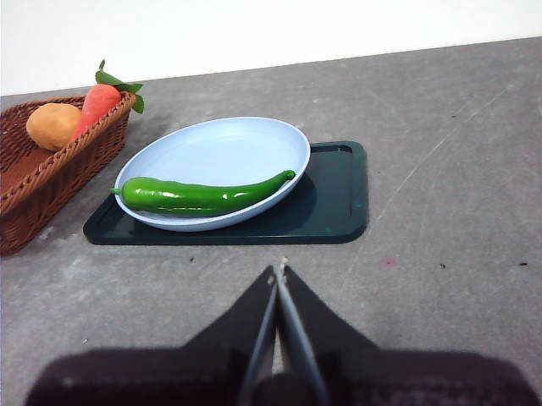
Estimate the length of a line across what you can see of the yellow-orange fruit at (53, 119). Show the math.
Physical span ≈ 6.2 cm
Opposite edges: (42, 147), (60, 103)
Apparent span = √((60 - 42)² + (147 - 103)²) = 48 px
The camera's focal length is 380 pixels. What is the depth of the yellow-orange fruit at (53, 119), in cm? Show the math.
Depth = focal length · physical span / apparent span = 380 · 6.2 / 48 = 49.1 cm
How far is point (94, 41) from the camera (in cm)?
74.4
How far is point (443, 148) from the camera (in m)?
0.40
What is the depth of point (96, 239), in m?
0.35
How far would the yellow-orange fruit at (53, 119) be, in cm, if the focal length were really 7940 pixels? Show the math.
Depth = focal length · physical span / apparent span = 7940 · 6.2 / 48 = 1025.6 cm
